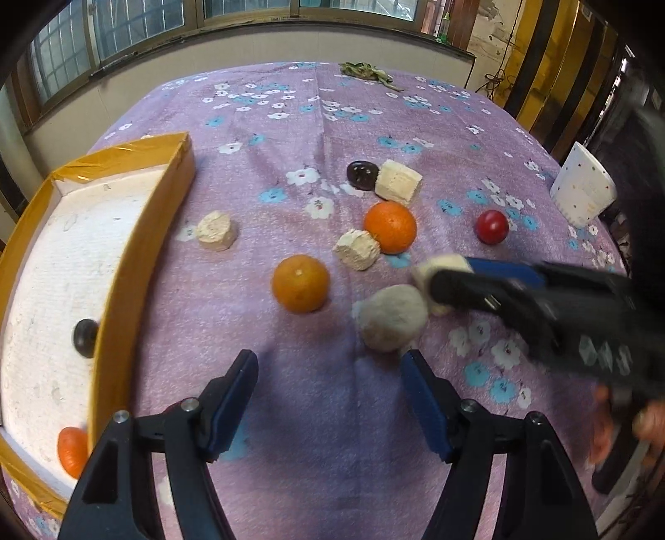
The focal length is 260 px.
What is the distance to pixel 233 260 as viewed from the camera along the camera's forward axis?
0.523 feet

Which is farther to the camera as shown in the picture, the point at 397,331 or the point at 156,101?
the point at 156,101

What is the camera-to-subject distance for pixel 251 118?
0.853 ft

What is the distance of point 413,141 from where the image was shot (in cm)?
25.4

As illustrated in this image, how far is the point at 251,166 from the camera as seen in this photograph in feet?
0.68

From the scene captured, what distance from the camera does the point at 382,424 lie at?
4.65 inches

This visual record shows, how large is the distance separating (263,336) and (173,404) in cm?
6.8

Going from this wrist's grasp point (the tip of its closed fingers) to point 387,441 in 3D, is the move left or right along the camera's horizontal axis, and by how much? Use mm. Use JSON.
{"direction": "right", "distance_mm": 31}

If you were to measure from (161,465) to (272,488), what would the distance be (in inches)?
2.55

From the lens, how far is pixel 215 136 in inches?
9.36

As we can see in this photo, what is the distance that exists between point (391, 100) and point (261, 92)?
8.27 inches

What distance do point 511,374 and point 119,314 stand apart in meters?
0.24

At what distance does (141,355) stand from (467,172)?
0.34 metres

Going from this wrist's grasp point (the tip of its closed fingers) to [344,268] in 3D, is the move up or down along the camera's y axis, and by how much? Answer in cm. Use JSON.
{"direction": "up", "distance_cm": 4.6}

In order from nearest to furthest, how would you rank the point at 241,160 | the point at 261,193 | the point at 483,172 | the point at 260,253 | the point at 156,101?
the point at 260,253 < the point at 261,193 < the point at 241,160 < the point at 483,172 < the point at 156,101

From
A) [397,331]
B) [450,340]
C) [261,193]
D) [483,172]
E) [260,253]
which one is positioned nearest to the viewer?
[397,331]

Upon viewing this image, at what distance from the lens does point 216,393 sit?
3.14 inches

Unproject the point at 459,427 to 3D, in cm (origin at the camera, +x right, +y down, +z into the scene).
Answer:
(4.2, 4.5, 6.5)

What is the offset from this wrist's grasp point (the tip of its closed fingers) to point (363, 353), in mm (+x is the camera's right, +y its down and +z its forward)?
(19, 2, 7)

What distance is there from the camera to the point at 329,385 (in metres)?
0.13

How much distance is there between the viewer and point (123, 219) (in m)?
0.17

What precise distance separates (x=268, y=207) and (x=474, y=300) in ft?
0.49

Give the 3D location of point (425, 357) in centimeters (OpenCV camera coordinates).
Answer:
(5.6, 4.1, 13.7)

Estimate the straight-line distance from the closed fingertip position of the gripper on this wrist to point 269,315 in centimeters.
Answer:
4.0

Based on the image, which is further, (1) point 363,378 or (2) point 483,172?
(2) point 483,172

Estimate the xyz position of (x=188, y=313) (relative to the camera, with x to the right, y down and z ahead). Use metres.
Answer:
(-0.085, 0.017, 0.139)

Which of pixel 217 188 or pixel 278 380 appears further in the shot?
pixel 217 188
